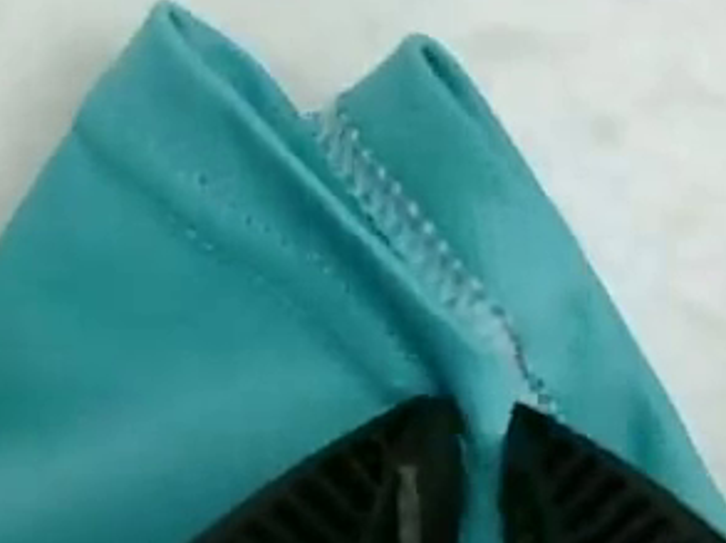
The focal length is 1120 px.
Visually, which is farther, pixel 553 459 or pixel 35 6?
pixel 35 6

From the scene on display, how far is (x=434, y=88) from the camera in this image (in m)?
0.157

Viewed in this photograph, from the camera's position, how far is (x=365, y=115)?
161 mm

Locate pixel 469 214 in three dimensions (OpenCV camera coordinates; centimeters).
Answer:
(1.5, -0.8, 15.6)

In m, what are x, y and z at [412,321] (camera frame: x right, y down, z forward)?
(0.007, 0.007, 0.155)

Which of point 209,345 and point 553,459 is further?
point 209,345

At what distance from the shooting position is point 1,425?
0.547 ft

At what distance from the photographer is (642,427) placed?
0.515ft

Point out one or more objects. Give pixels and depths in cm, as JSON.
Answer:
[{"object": "teal shirt", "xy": [139, 353], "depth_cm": 16.4}]

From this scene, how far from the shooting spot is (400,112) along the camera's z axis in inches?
6.26

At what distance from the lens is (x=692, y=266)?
169 millimetres

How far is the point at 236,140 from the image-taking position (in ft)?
0.525

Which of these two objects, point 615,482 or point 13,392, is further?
point 13,392

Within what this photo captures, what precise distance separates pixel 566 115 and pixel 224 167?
0.052m

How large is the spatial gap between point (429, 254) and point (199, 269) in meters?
0.033

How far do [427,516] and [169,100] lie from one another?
72mm

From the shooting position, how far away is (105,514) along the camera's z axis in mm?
163
